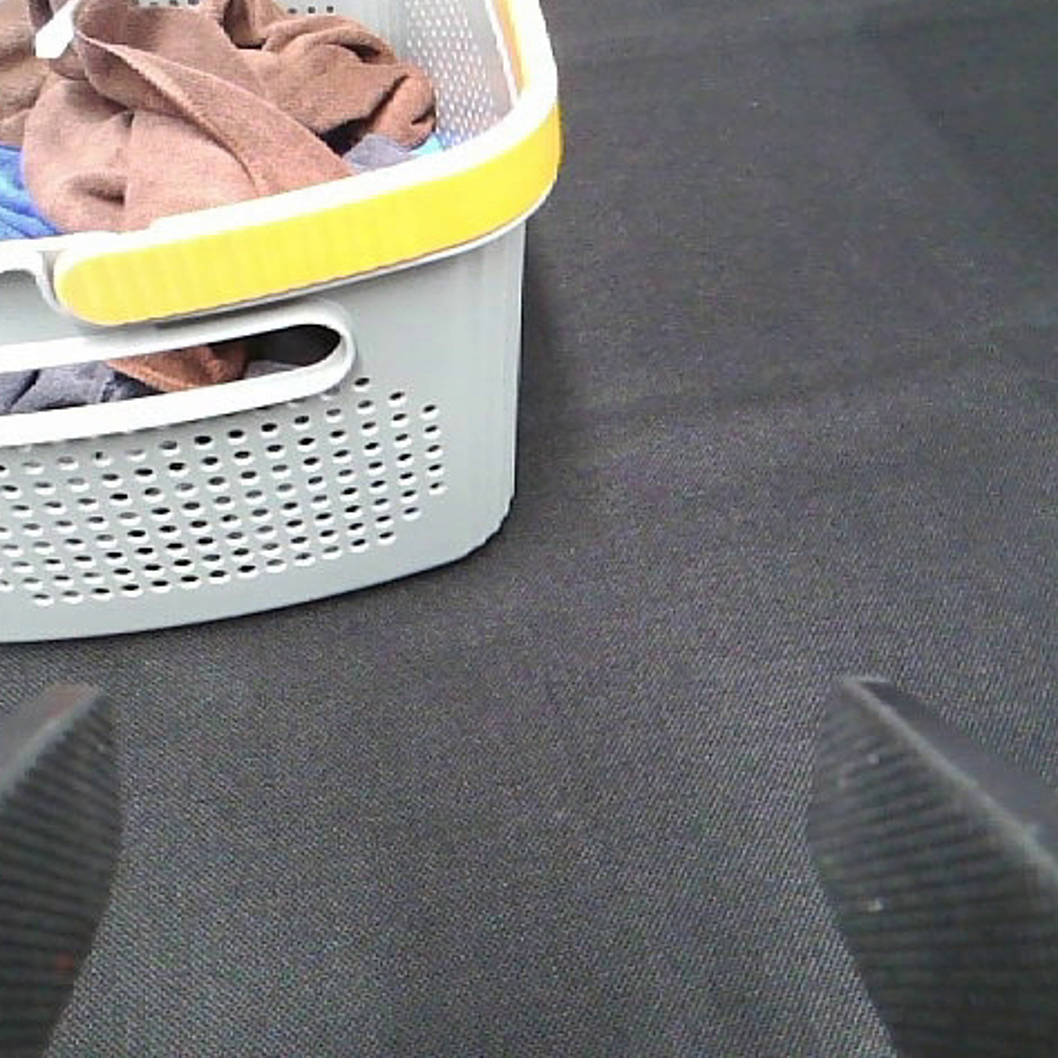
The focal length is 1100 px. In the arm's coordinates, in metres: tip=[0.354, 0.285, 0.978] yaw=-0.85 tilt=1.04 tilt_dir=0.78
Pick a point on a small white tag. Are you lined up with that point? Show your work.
Small white tag: pixel (68, 19)
Spot straight below the gripper: below the picture
Error right in the picture: about -0.160 m
Error up in the picture: about 0.354 m
Picture right, in the arm's axes = (cos(yaw), sin(yaw)) = (cos(-0.85), sin(-0.85)) = (0.660, -0.751)
Picture up, in the arm's axes = (-sin(yaw), cos(yaw)) = (0.751, 0.660)
Move = error right * picture right + error up * picture up = -0.160 * (0.660, -0.751) + 0.354 * (0.751, 0.660) = (0.160, 0.354) m
Goal = tip + move = (0.354, 0.285) + (0.160, 0.354) = (0.514, 0.639) m
Length of the move = sqrt(0.160^2 + 0.354^2) = 0.388 m
Lined up (within 0.02 m)? 0.388 >= 0.02, so no
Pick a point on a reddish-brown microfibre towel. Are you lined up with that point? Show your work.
Reddish-brown microfibre towel: pixel (200, 119)
Spot straight below the gripper: below the picture
Error right in the picture: about -0.107 m
Error up in the picture: about 0.310 m
Picture right, in the arm's axes = (cos(yaw), sin(yaw)) = (cos(-0.85), sin(-0.85)) = (0.660, -0.751)
Picture up, in the arm's axes = (-sin(yaw), cos(yaw)) = (0.751, 0.660)
Move = error right * picture right + error up * picture up = -0.107 * (0.660, -0.751) + 0.310 * (0.751, 0.660) = (0.162, 0.285) m
Goal = tip + move = (0.354, 0.285) + (0.162, 0.285) = (0.516, 0.570) m
Length of the move = sqrt(0.162^2 + 0.285^2) = 0.328 m
Lined up (within 0.02 m)? 0.328 >= 0.02, so no
